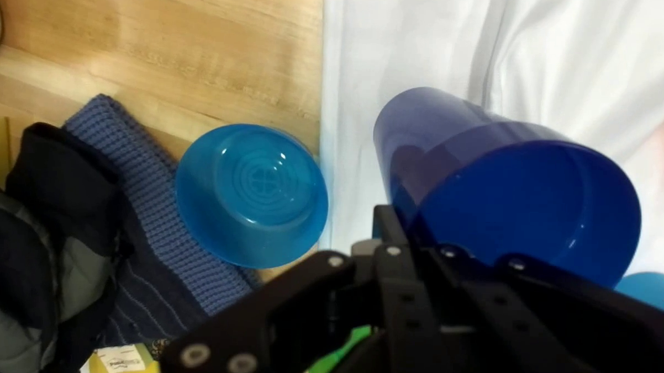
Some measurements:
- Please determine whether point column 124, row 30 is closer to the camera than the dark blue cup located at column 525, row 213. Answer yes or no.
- no
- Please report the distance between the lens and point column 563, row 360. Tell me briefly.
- In this image, the depth of point column 563, row 360 is roughly 7 cm.
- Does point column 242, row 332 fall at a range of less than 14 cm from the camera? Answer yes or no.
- yes
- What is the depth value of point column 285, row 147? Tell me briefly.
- From where the picture was taken, point column 285, row 147 is about 33 cm away.
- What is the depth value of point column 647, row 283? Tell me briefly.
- From the viewpoint of this photo, point column 647, row 283 is 32 cm away.
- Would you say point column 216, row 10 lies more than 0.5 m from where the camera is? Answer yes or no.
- no
